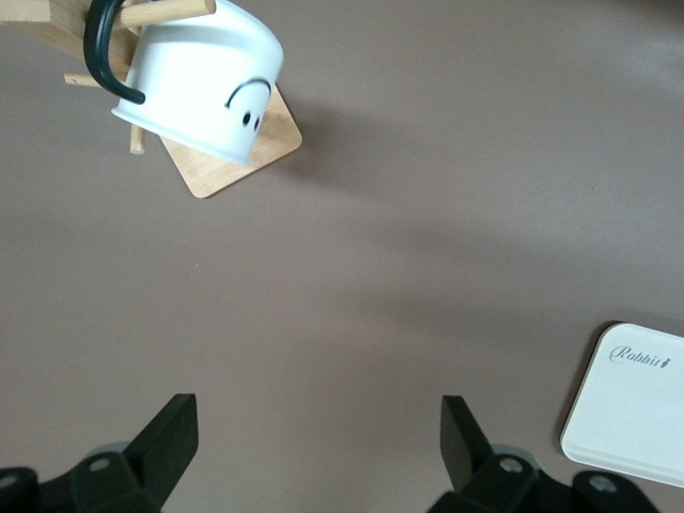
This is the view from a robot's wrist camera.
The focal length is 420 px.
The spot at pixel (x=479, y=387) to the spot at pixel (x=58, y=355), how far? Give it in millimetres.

about 602 millimetres

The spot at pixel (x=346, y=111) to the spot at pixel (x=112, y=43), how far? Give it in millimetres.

about 324 millimetres

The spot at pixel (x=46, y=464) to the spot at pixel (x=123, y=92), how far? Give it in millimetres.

about 631 millimetres

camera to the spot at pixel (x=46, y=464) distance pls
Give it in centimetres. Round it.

about 61 centimetres

